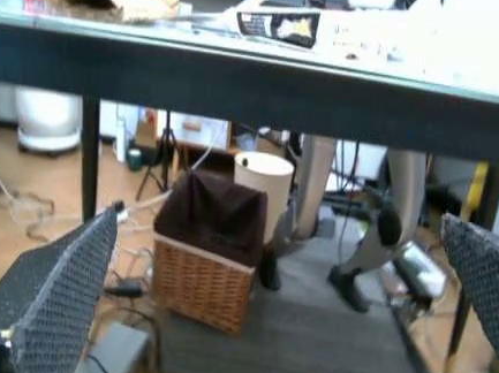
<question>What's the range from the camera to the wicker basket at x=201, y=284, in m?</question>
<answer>1.104 m</answer>
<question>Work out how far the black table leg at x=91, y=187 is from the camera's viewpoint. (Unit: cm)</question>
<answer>111.3 cm</answer>
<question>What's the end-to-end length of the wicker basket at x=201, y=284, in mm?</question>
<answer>283 mm</answer>
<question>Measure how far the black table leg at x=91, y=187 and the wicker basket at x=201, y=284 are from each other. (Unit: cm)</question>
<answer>39.5 cm</answer>
